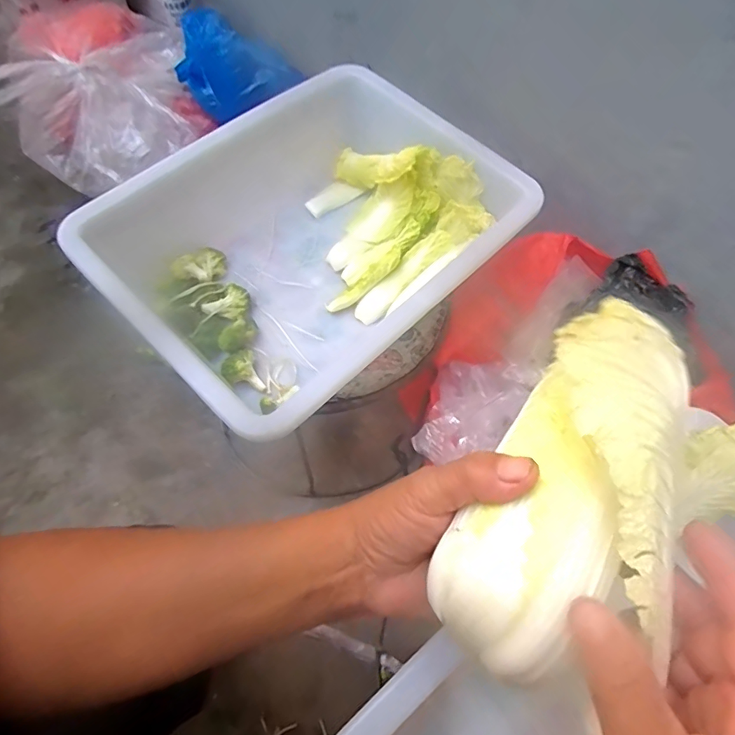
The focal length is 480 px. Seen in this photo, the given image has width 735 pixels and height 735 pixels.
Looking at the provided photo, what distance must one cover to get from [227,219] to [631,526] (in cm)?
54.4

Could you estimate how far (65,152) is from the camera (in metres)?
0.995

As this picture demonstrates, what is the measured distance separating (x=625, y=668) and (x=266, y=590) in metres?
0.166

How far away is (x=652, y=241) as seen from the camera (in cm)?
54.4

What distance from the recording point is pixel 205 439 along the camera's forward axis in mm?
810

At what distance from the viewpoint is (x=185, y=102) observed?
1040 mm

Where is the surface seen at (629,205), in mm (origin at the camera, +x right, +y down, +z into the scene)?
(301, -186, 558)

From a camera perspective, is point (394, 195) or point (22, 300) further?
point (22, 300)

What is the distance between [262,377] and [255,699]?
1.520 ft

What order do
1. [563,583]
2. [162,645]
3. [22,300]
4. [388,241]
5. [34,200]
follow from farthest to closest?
[34,200] → [22,300] → [388,241] → [162,645] → [563,583]

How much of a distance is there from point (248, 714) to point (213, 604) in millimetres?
528

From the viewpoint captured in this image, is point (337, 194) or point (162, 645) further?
point (337, 194)

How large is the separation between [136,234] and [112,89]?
0.707 meters

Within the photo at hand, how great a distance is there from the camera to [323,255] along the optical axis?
1.954 ft

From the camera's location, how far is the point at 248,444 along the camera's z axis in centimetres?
80.2

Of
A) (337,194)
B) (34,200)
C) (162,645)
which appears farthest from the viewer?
(34,200)

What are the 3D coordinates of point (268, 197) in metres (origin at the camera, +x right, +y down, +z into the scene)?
(-0.126, -0.217, 0.618)

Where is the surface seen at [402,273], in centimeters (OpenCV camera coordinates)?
(4.1, -10.9, 55.7)

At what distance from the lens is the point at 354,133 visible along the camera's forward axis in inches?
24.87

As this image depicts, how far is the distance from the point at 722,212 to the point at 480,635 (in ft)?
1.603

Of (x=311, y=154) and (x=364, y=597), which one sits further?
(x=311, y=154)

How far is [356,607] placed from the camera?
10.03 inches

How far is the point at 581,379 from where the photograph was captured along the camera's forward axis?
0.195 meters
